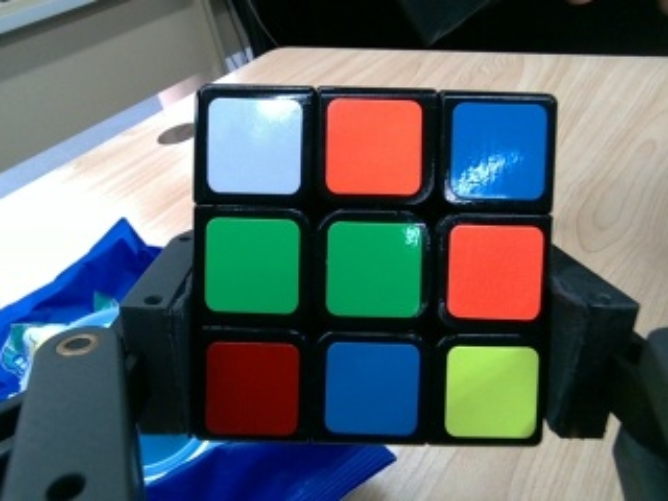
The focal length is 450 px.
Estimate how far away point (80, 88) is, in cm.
149.4
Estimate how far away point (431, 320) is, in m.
0.079
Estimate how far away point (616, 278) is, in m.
0.216
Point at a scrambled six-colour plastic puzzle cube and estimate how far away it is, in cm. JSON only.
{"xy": [372, 191], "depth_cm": 7.9}
